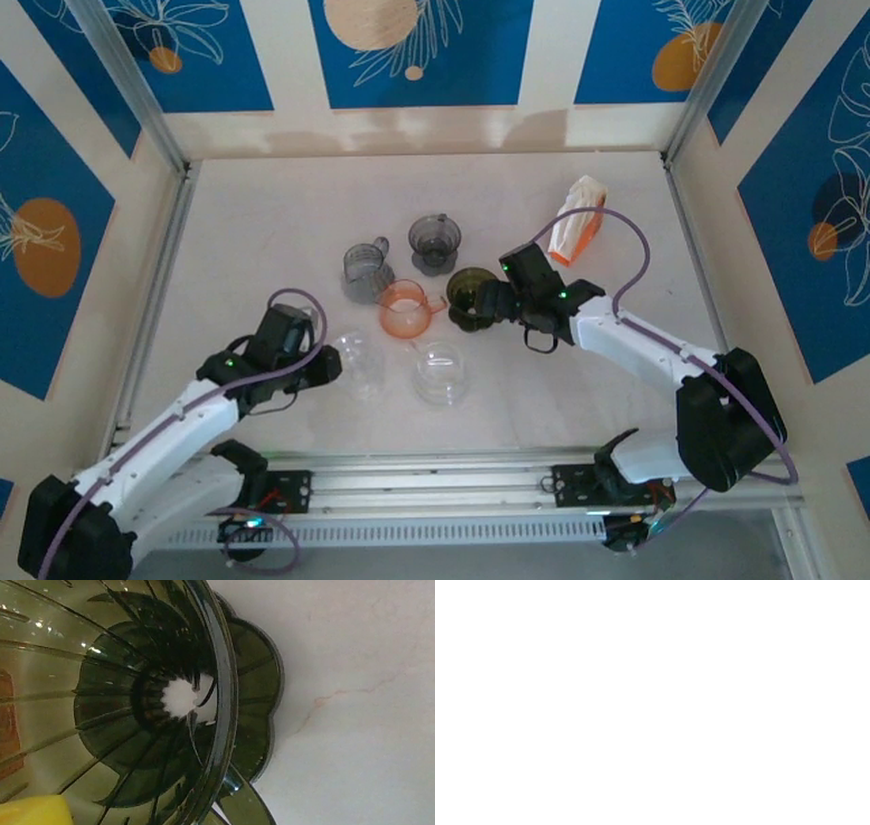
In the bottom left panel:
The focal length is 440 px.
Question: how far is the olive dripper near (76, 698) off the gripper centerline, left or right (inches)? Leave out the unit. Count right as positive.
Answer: -3.0

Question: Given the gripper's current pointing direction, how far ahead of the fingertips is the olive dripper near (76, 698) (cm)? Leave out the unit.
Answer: 7.1

